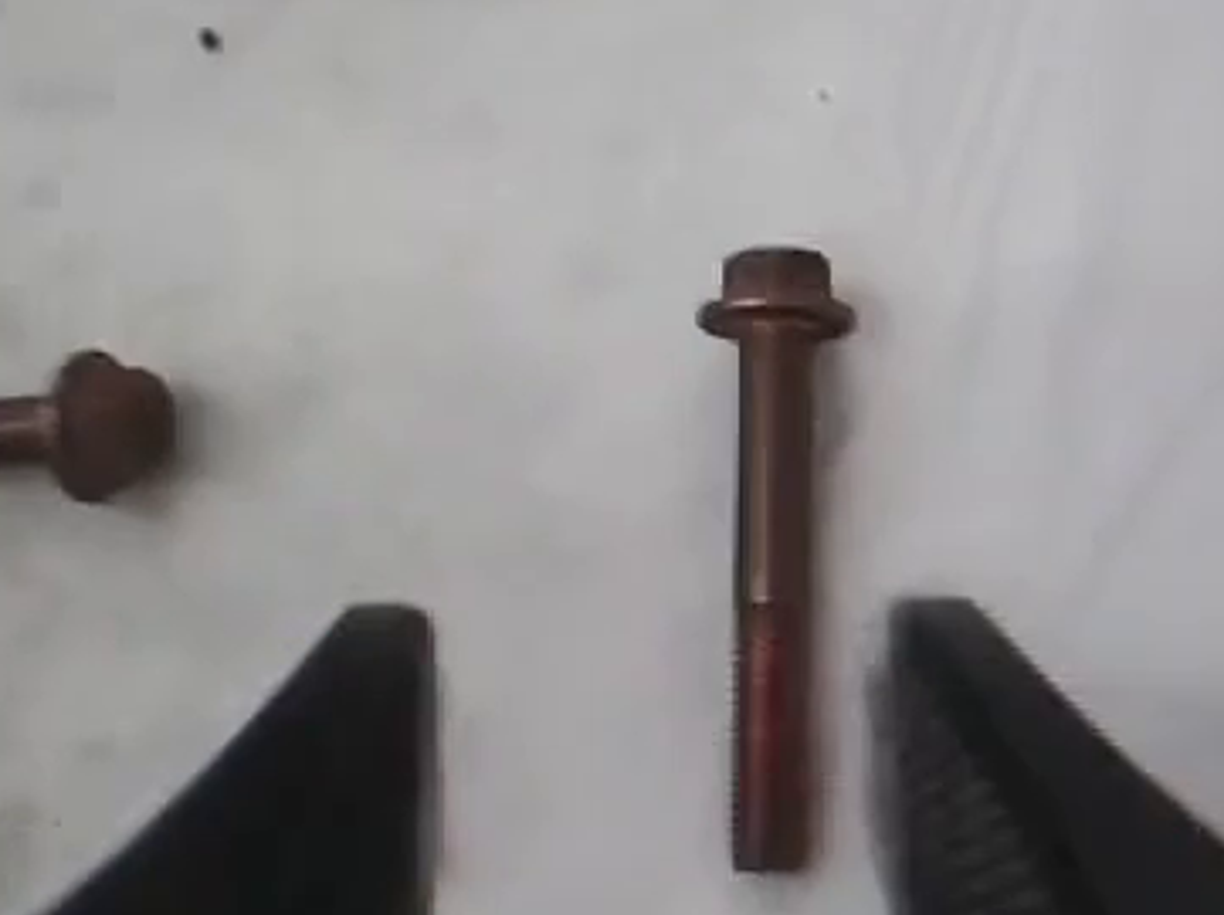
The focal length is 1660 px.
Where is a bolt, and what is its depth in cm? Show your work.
Location: (774, 306)
Edge pixels: (776, 249), (776, 872)
Apparent size = 872 - 249 = 623 px
Real size ≈ 7.7 cm
Distance = focal length * real size / apparent size = 1660 * 7.7 / 623 = 20.5 cm
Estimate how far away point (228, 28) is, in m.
0.26
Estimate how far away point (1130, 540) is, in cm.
21.0
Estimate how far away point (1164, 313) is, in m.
0.22
